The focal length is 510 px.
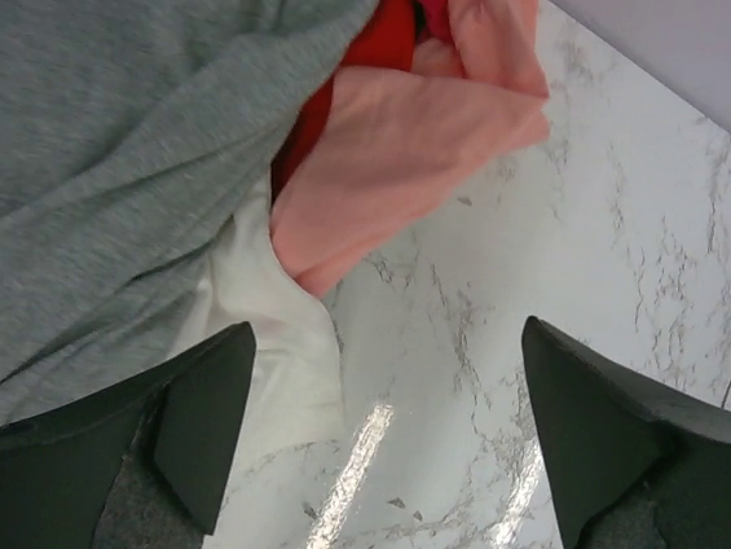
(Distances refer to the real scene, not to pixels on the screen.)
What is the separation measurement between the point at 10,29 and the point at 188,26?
0.238 feet

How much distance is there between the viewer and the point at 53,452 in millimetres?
64

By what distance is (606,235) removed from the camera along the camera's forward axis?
1.307 ft

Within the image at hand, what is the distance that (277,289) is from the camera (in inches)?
10.35

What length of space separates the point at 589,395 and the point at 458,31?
0.736ft

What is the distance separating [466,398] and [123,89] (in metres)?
0.296

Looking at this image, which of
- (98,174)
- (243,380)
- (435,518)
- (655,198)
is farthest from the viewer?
(655,198)

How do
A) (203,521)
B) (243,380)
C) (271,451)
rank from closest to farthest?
1. (203,521)
2. (243,380)
3. (271,451)

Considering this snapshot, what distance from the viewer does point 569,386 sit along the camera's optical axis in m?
0.109

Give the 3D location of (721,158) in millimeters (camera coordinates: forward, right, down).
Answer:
(418, 308, -100)

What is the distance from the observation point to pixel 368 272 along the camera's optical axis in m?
0.362

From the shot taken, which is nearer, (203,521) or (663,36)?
(203,521)

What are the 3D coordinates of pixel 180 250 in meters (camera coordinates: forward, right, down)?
(0.249, -0.089, -0.012)

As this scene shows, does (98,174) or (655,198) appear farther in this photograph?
(655,198)

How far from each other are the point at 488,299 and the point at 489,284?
12 millimetres

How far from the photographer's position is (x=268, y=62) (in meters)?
0.233

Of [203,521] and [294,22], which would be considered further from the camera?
[294,22]

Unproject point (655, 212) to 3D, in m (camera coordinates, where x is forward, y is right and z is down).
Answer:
(0.407, 0.241, -0.051)

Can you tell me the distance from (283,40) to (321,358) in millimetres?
175

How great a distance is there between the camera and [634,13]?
1.158ft

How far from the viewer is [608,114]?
39.5cm

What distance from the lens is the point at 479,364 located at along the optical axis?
1.250 ft

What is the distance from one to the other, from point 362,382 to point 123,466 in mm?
291
